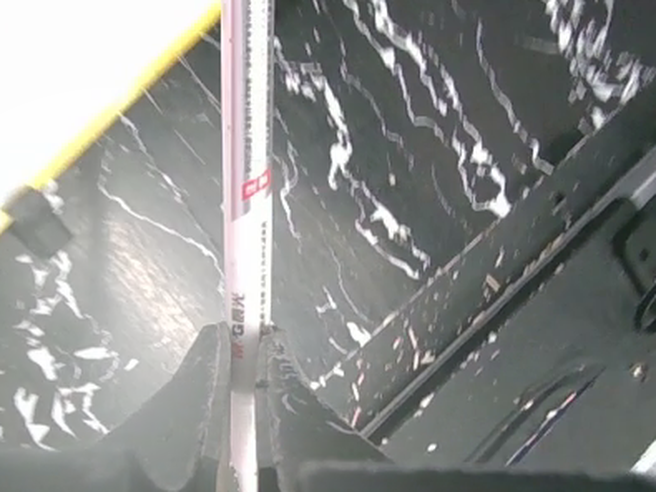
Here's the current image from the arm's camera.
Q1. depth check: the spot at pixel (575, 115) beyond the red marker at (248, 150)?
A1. yes

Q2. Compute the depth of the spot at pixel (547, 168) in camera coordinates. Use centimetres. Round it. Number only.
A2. 37

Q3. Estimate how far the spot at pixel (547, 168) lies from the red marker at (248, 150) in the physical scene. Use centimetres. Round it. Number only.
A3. 27

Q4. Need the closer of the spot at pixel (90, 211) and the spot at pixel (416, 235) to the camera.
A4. spot at pixel (90, 211)

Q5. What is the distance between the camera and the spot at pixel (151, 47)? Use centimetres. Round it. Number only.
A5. 24

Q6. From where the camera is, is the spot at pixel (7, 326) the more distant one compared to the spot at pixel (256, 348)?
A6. yes

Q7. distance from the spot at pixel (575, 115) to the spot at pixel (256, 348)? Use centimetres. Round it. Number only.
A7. 29

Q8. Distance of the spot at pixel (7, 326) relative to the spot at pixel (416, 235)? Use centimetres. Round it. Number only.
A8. 19

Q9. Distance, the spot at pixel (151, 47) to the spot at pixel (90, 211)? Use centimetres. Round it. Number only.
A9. 7

